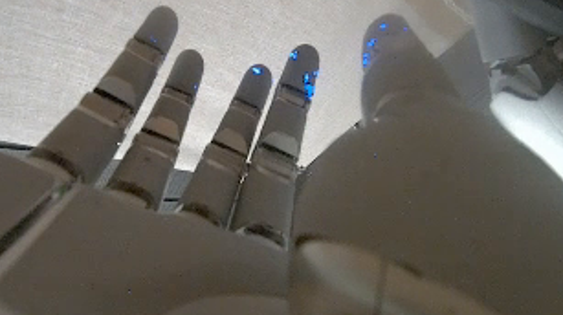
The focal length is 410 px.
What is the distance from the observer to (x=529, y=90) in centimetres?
19.1

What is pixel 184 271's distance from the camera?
61 mm

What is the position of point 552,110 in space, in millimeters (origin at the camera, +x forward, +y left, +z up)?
(189, -112, 19)

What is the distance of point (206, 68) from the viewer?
23.89 inches

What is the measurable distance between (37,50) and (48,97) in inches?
3.02

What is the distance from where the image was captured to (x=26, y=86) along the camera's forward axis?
0.491 metres

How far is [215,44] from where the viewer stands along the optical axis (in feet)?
1.896

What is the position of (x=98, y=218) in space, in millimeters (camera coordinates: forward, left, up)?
(62, 29, -9)

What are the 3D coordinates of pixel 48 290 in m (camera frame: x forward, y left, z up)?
(0.053, 0.032, -0.017)

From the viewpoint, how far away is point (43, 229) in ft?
0.191

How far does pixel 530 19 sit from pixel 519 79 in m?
0.024

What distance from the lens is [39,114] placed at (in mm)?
533

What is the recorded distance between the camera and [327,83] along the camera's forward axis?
76.5 cm

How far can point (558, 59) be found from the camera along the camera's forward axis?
0.186m

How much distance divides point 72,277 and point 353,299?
0.037 metres
